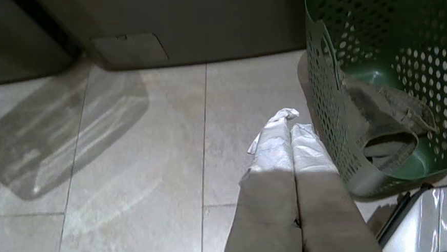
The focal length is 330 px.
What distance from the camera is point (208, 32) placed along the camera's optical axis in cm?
79.1

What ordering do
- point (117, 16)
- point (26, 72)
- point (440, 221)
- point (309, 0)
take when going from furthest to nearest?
point (26, 72)
point (117, 16)
point (309, 0)
point (440, 221)

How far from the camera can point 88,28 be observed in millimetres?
787

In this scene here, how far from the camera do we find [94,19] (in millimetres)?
759

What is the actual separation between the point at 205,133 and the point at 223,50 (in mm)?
212

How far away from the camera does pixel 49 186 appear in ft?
2.794

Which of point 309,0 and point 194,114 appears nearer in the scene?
point 309,0

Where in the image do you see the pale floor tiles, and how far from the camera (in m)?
(125, 190), 0.812 m

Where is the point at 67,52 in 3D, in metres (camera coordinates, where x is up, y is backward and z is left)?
(0.194, -0.932, 0.409)

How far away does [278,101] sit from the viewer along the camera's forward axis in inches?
32.91

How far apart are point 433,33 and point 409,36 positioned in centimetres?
7.2

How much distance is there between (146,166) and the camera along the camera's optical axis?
2.711 feet

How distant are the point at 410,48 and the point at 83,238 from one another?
85.3 centimetres

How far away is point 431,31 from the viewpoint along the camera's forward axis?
620 millimetres

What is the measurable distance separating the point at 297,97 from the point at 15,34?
2.210 feet

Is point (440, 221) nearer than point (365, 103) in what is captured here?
Yes

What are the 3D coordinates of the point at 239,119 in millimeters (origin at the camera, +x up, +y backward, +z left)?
(17, -834, -40)

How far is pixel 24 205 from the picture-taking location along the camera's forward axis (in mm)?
844
